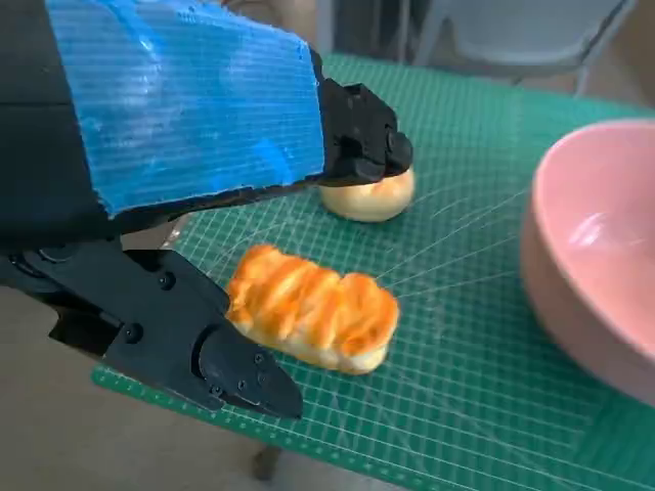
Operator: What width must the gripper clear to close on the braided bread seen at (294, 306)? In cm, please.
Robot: 5.6 cm
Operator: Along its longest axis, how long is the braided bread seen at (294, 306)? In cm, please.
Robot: 10.5 cm
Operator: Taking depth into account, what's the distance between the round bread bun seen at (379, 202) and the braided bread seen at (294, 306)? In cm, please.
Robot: 11.2 cm
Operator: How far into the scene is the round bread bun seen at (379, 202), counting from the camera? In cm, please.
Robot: 30.3 cm
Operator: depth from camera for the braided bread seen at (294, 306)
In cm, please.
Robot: 23.8 cm
